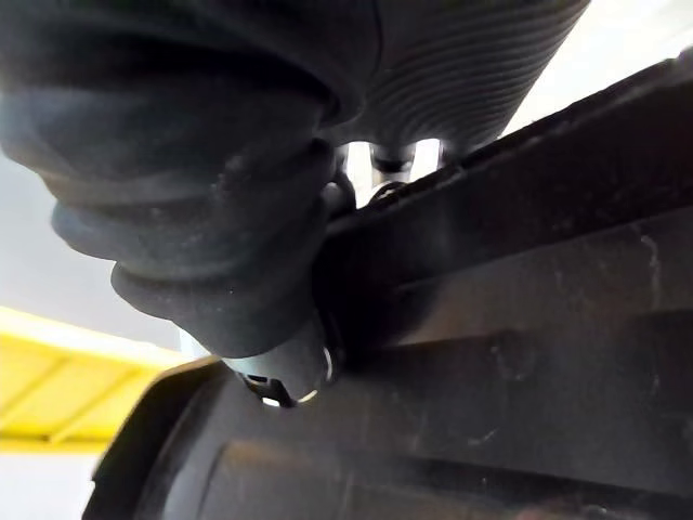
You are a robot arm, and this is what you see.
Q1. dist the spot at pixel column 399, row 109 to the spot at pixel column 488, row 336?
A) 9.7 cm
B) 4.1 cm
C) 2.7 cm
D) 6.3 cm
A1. D)

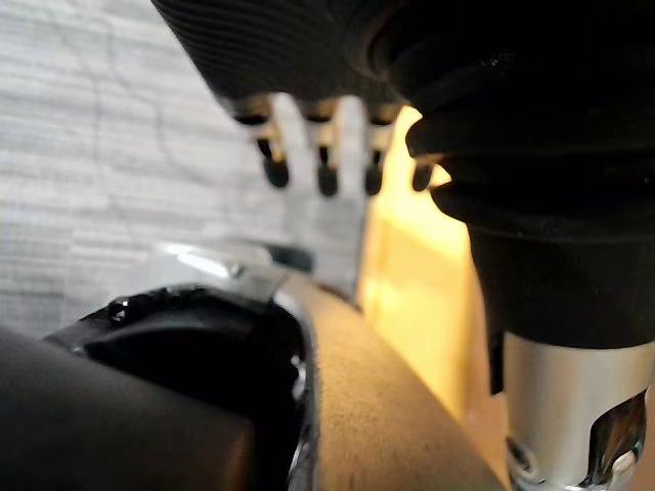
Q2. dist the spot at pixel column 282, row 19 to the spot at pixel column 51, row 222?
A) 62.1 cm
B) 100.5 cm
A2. A)

